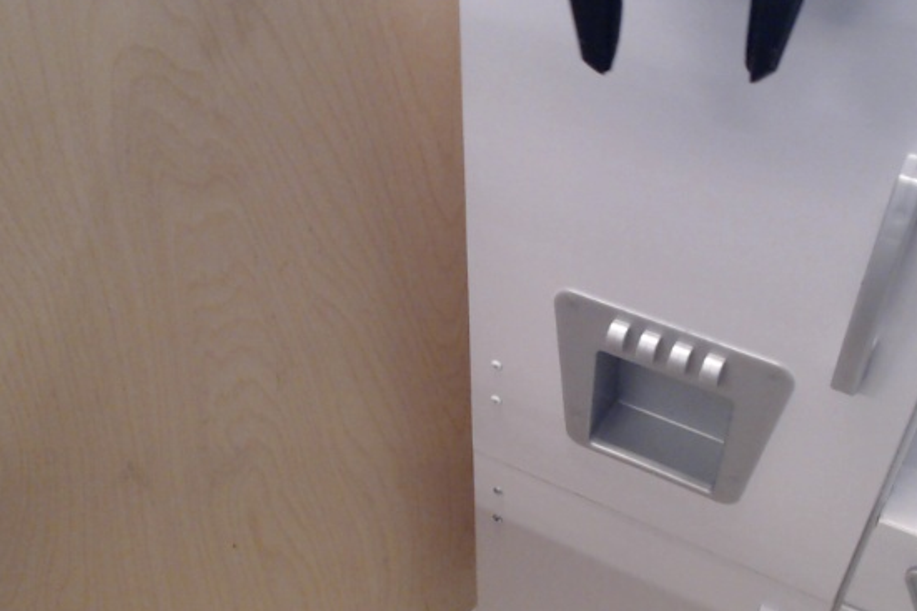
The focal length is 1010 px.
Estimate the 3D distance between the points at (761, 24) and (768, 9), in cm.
0.6
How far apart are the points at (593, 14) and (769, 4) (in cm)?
6.0
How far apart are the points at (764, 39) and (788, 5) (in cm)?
1.4
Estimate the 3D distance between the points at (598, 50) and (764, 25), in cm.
5.8
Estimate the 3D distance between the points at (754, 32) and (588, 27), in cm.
5.7
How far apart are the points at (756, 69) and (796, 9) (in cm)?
2.5
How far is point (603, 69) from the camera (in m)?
0.37
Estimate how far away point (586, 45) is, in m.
0.37
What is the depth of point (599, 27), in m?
0.36
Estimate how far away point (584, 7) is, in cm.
35.4
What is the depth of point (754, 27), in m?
0.35
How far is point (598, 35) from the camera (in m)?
0.36
